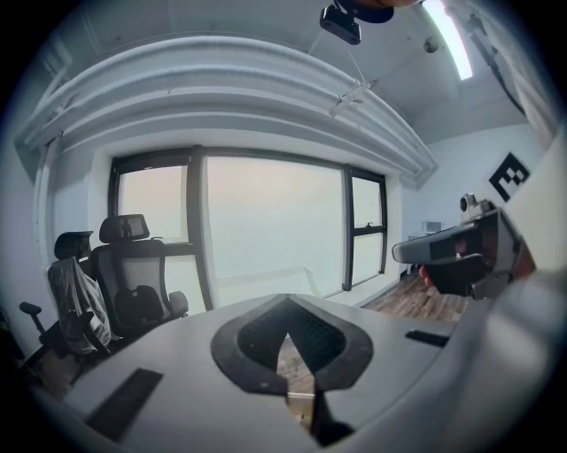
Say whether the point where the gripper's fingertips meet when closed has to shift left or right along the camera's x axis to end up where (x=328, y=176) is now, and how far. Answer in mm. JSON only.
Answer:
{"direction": "right", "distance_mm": 525}

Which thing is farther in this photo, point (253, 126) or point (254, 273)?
point (254, 273)

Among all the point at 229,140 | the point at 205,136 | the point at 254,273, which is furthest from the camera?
the point at 254,273

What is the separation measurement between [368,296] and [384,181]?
1796mm

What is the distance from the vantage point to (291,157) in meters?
1.324

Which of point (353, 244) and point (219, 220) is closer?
point (219, 220)

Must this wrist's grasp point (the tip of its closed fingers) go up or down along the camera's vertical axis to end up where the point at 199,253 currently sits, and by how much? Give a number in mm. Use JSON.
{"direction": "down", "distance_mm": 179}

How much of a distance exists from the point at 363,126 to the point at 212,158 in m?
1.512

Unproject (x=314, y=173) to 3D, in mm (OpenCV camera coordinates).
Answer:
(339, -610, 1467)

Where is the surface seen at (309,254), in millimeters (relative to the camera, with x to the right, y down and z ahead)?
(280, 318, 1468)

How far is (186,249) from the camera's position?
3.254 ft

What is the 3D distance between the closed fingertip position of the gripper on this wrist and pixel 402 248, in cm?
15.7

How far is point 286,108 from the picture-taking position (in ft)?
2.964

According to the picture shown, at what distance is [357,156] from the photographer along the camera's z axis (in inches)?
50.78

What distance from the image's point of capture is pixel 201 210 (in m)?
1.043

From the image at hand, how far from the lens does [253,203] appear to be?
1.246 m

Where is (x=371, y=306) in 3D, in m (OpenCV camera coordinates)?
(1.041, 0.967, 1.291)

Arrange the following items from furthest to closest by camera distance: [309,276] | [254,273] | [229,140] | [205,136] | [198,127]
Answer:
[309,276] > [254,273] > [229,140] > [205,136] > [198,127]

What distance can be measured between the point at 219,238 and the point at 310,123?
136.8cm

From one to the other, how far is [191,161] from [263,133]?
67.4cm

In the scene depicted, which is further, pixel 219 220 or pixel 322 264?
pixel 322 264

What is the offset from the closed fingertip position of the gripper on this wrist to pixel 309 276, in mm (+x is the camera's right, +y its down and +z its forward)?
(280, 531, 1368)

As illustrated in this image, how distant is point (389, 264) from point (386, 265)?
0.168ft

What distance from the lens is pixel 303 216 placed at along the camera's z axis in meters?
1.429

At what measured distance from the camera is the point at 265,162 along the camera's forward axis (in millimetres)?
1272

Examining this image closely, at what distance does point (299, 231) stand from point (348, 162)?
3.571 feet

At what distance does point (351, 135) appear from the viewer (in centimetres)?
124.3
